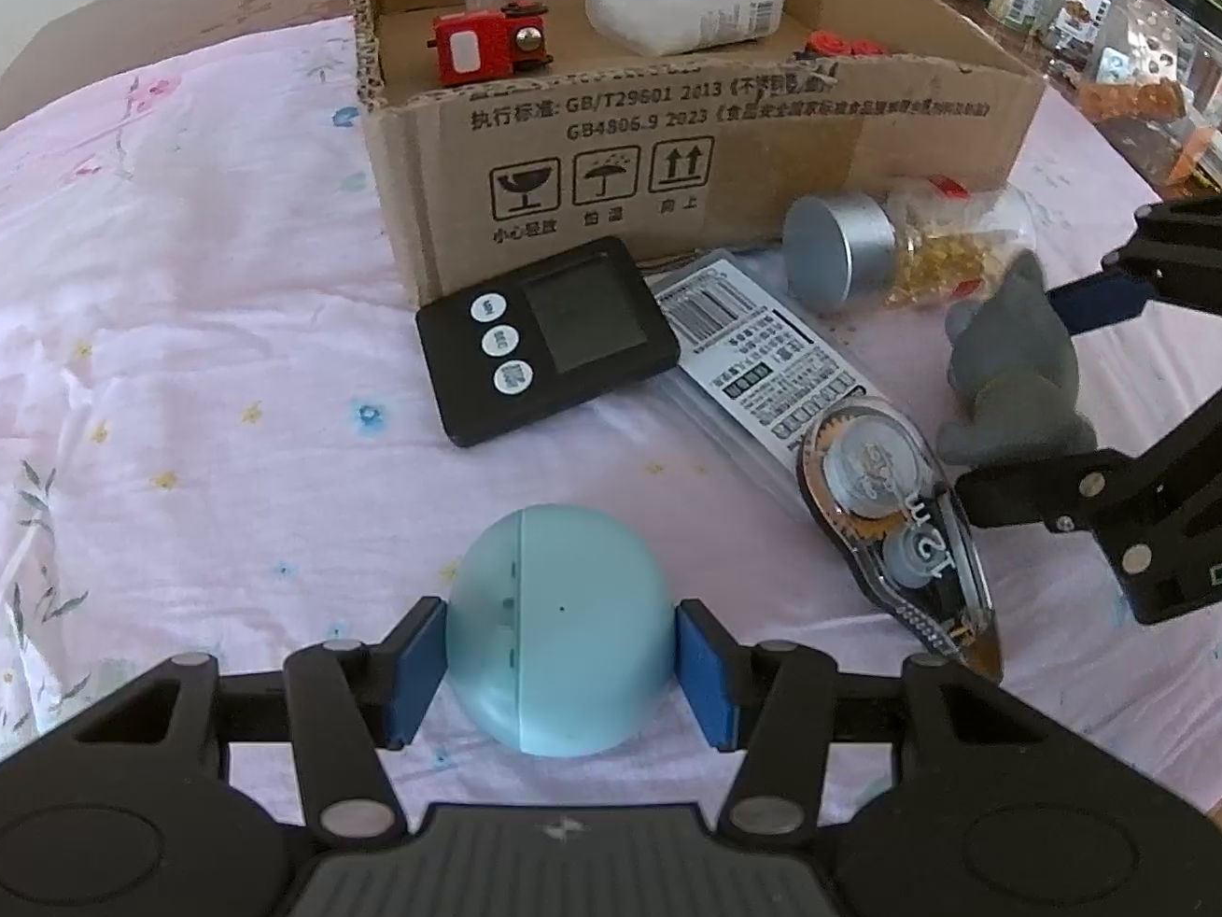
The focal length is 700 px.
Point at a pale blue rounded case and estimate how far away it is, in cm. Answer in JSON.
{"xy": [561, 607], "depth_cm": 13.6}
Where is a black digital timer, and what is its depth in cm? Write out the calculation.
Pixel: (549, 339)
Endpoints: (430, 381), (655, 296)
Size in the image = sqrt((655 - 430)^2 + (381 - 296)^2) = 241 px
Real size ≈ 6.9 cm
Depth = focal length * real size / size in the image = 700 * 6.9 / 241 = 20.0 cm
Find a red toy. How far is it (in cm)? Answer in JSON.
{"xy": [489, 40], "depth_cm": 24.9}
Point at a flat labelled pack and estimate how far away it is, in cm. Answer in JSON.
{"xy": [757, 364], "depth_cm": 19.7}
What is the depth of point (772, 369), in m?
0.197
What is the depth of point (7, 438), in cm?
18.5
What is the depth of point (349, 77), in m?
0.311
